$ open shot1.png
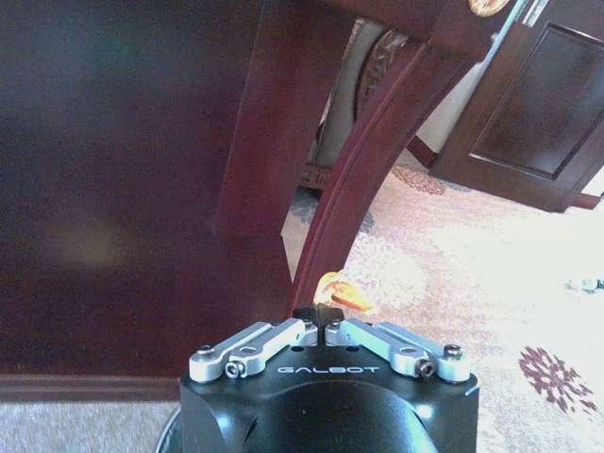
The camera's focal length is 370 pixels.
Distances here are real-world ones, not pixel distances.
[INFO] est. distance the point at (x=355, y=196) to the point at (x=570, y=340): 43.5 inches
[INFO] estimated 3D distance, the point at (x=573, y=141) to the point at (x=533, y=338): 50.5 inches
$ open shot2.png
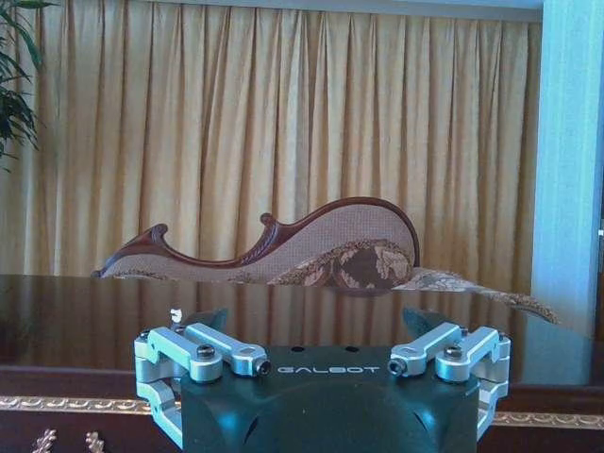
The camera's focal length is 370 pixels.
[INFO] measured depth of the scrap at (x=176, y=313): 19.6 inches
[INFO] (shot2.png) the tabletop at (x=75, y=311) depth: 20.0 inches
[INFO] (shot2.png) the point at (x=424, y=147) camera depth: 98.8 inches
